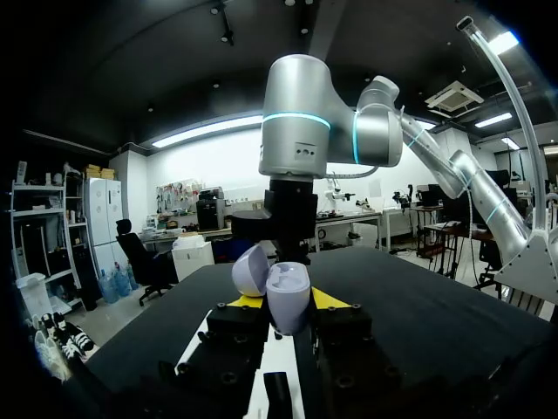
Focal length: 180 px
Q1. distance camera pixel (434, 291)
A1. about 0.261 metres

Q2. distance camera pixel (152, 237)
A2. about 2.396 metres

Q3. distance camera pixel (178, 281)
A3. about 2.096 metres

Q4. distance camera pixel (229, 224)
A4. about 2.749 metres

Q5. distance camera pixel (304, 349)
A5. about 0.203 metres

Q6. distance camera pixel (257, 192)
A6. about 3.056 metres

